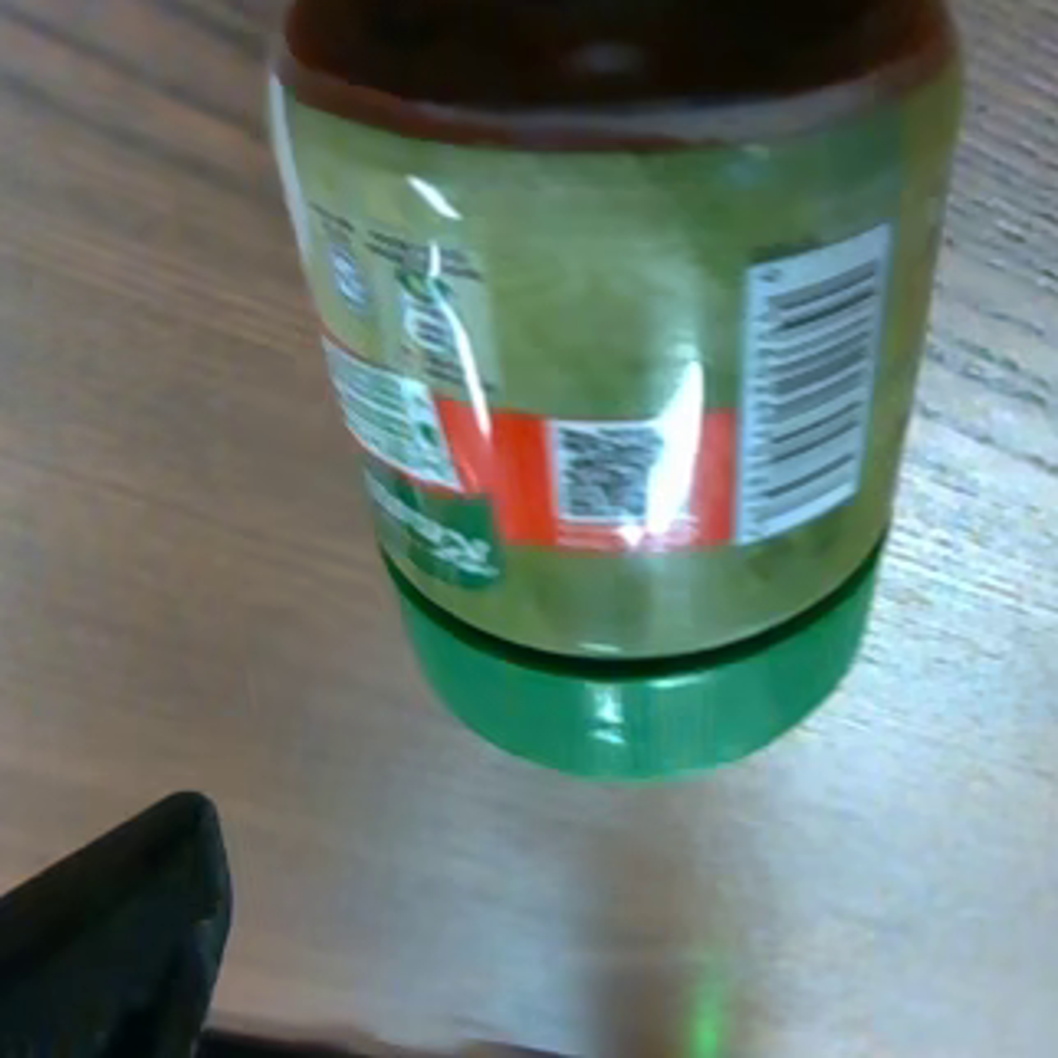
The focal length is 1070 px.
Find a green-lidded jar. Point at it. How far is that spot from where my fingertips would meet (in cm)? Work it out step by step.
Where the fingertips would meet: pixel (651, 854), depth ~ 9.5 cm
Green-lidded jar: pixel (616, 106), depth ~ 7.9 cm
Forward = object depth - fingertip depth = 7.9 - 9.5 = -1.6 cm
Right of the fingertips ~ -0.3 cm
Down from the fingertips ~ -6.1 cm
Straight-line distance = sqrt(forward**2 + right**2 + down**2) = sqrt((-1.6)**2 + (-0.3)**2 + (-6.1)**2) = 6.3 cm
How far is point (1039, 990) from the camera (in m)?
0.31
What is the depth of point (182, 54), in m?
0.14
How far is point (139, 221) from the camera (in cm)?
15.8
